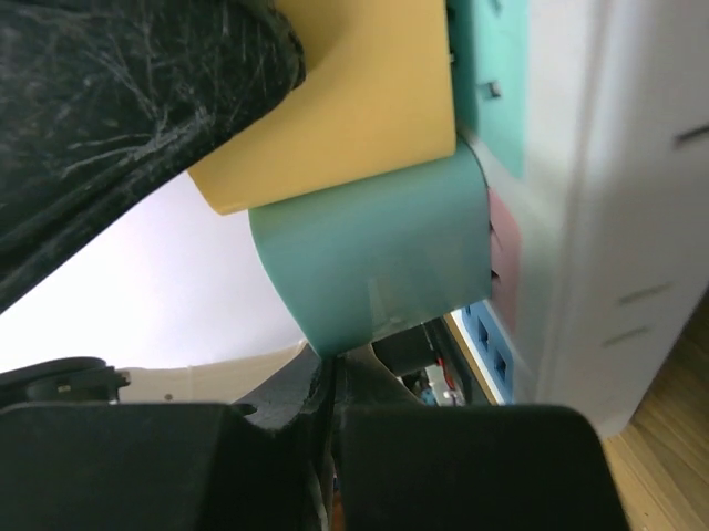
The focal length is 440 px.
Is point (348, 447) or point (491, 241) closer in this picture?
point (348, 447)

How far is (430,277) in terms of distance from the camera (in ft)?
0.294

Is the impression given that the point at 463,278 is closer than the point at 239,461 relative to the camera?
No

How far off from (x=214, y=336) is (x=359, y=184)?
781mm

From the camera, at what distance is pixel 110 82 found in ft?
0.169

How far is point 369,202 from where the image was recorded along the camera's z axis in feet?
0.262

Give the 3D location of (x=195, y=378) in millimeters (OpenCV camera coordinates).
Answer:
(-144, 98, 389)

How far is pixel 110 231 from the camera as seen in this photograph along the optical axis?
66.1cm

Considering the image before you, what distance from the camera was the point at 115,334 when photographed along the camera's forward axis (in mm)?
758

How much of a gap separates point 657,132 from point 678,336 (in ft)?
0.183

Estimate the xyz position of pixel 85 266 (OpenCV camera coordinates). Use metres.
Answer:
(-0.425, -0.004, 0.681)

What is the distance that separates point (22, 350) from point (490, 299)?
0.882 metres

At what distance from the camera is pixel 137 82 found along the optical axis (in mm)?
52

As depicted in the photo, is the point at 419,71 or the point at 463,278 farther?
the point at 463,278

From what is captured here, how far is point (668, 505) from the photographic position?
109 millimetres

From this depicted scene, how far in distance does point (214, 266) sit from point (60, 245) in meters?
0.693

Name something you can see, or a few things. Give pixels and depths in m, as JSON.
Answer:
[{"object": "teal-looking plug", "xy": [376, 266], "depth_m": 0.084}, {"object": "tan plug", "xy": [355, 101], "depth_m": 0.068}, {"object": "socket", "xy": [619, 166], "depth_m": 0.048}]

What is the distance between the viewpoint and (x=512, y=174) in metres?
0.067
